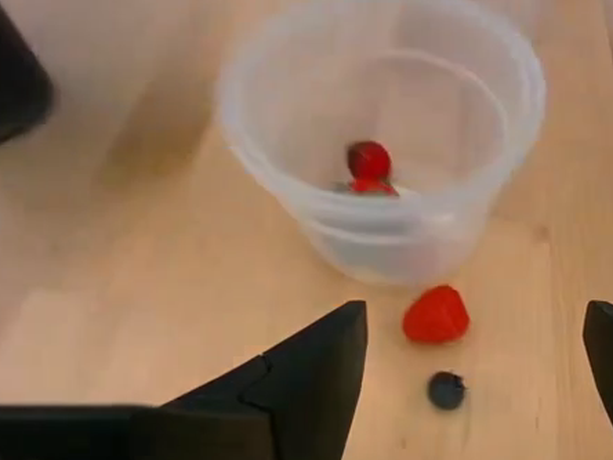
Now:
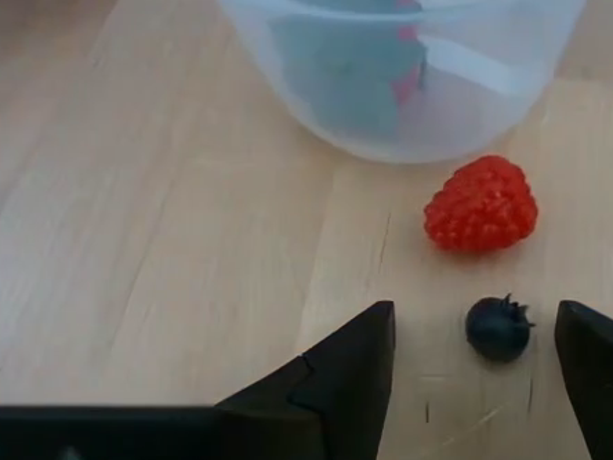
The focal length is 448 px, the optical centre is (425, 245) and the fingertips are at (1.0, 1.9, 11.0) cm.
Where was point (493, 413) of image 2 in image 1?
[443, 443]
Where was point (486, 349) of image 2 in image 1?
[438, 402]
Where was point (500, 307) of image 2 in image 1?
[446, 377]
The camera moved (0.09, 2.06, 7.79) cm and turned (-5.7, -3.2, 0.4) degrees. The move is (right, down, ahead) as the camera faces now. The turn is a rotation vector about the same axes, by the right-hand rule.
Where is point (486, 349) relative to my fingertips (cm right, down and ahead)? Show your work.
In image 1: (438, 402)
Lens distortion: small
Corrected for the turn = (438, 402) rotated by (5.7, 3.2, -0.4) degrees = (463, 354)
Disparity in x = 463 − 486 = -23 px
Pixels from centre = 463 − 425 = 38 px
Depth = (focal length × move right − pixels from centre × move ahead) / disparity = (448 × 0.09 − 38 × 7.79) / (-23) = (40.32 − 296.02) / (-23) = -255.7 / (-23) = 11.1 cm
Right of the camera = (x − centre x) × depth / focal length = (486 − 425) × 11.1 / 448 = 1.5 cm
Down from the camera = (y − centre y) × depth / focal length = (349 − 245) × 11.1 / 448 = 2.6 cm
From the fingertips = (right, down, depth) − fingertips = (1.5, 2.6, 11.1) − (1.0, 1.9, 11.0) = (0.5, 0.7, 0.1) cm
Would closing now pinch that exact spot? yes
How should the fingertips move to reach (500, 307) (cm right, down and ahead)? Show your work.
In image 1: (446, 377)
Lens distortion: small
Corrected for the turn = (446, 377) rotated by (5.7, 3.2, -0.4) degrees = (471, 330)
Disparity in x = 471 − 500 = -29 px
Pixels from centre = 471 − 425 = 46 px
Depth = (focal length × move right − pixels from centre × move ahead) / disparity = (448 × 0.09 − 46 × 7.79) / (-29) = (40.32 − 358.34) / (-29) = -318.02 / (-29) = 11.0 cm
Right of the camera = (x − centre x) × depth / focal length = (500 − 425) × 11.0 / 448 = 1.8 cm
Down from the camera = (y − centre y) × depth / focal length = (307 − 245) × 11.0 / 448 = 1.5 cm
From the fingertips = (right, down, depth) − fingertips = (1.8, 1.5, 11.0) − (1.0, 1.9, 11.0) = (0.8, -0.4, 0.0) cm
Would closing now pinch that exact spot? yes
